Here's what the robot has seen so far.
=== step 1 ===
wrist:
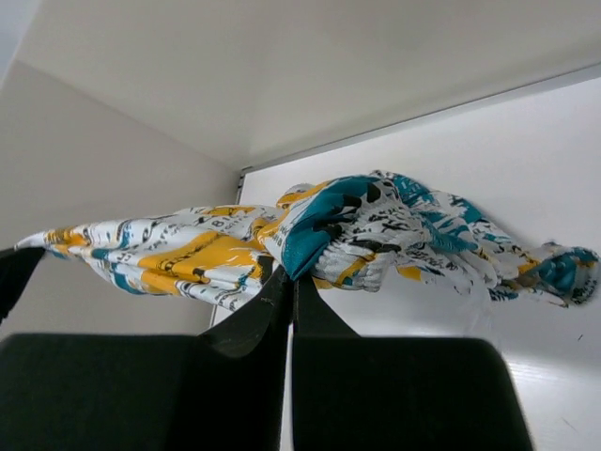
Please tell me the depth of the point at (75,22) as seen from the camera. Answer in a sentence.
I'd say 22.4 in.

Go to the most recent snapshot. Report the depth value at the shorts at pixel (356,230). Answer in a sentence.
It's roughly 5.5 in from the lens.

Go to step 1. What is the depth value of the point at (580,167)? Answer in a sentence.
I'd estimate 19.1 in.

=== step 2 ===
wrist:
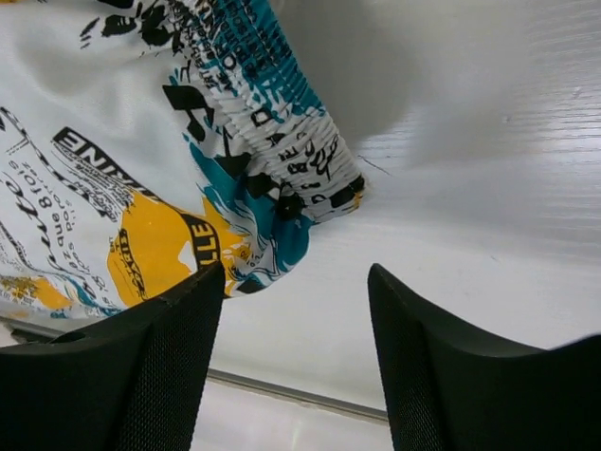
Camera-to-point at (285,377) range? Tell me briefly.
Maybe 13.9 in.

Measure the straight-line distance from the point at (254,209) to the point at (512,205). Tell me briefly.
Best guess: 4.4 in.

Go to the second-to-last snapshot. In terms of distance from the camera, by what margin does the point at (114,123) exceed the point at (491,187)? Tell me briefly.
Roughly 11.0 in farther from the camera.

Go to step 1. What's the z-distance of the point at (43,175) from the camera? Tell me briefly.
Roughly 28.7 in.

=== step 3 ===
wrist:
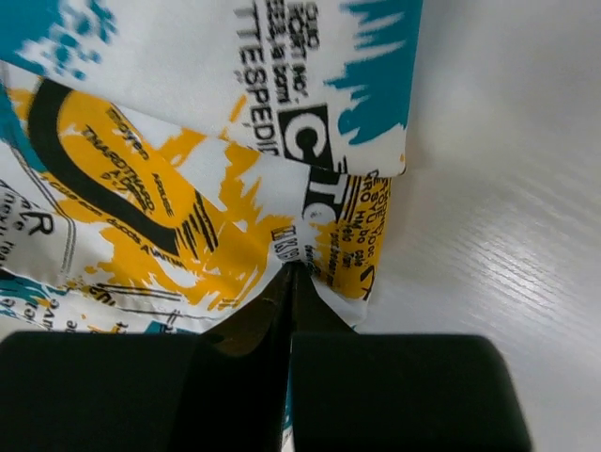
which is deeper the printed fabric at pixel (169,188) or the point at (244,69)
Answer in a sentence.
It would be the printed fabric at pixel (169,188).

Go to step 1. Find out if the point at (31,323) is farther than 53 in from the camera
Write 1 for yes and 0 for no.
0

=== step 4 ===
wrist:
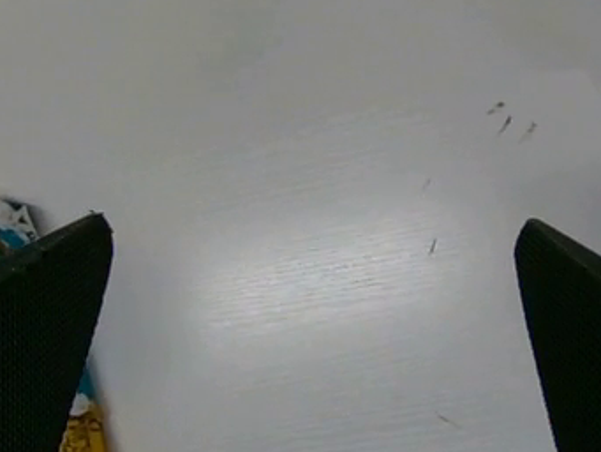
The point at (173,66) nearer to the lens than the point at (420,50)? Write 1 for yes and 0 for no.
0

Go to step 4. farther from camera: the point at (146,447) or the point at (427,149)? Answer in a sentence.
The farther one is the point at (146,447).

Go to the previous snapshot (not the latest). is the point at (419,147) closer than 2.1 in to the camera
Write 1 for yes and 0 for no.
0

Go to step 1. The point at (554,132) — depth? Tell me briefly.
Close to 20.5 in.

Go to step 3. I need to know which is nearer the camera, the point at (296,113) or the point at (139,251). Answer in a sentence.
It looks like the point at (296,113) is nearer.

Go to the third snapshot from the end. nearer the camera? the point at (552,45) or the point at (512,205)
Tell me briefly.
Closer: the point at (552,45)

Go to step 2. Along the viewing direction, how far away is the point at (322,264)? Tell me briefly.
About 9.0 in from the camera.

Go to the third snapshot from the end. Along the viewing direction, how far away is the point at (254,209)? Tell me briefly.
Approximately 5.5 in.

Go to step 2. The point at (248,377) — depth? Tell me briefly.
Estimated at 15.1 in.

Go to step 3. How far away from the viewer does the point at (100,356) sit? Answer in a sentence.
I'd estimate 1.3 in.

